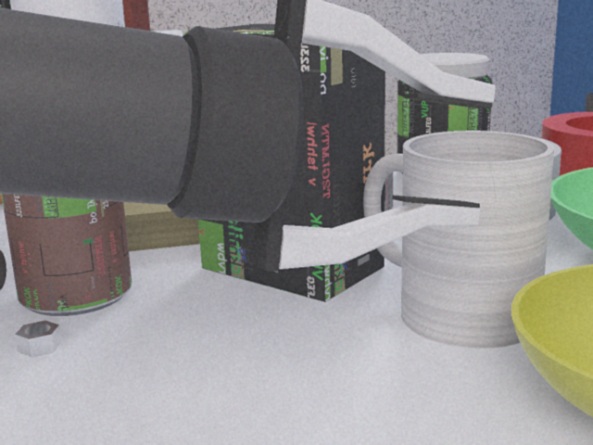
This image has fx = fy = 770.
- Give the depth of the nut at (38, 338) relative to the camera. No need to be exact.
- 39 cm.
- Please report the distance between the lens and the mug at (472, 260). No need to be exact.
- 37 cm.
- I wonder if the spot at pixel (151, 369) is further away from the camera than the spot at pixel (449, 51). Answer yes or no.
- No.
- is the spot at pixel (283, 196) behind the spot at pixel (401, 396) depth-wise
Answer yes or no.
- No.
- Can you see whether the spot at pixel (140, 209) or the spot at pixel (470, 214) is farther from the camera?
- The spot at pixel (140, 209).
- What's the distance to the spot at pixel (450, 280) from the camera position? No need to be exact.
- 38 cm.
